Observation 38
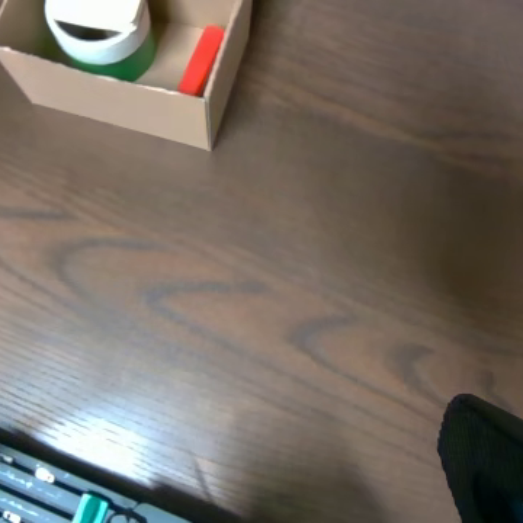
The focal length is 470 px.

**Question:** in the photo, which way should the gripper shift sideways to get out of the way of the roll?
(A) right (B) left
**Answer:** A

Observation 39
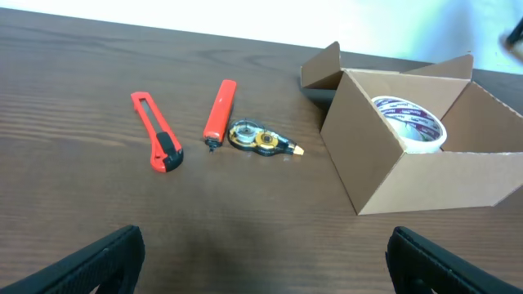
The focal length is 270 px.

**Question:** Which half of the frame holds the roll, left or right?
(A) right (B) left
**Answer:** A

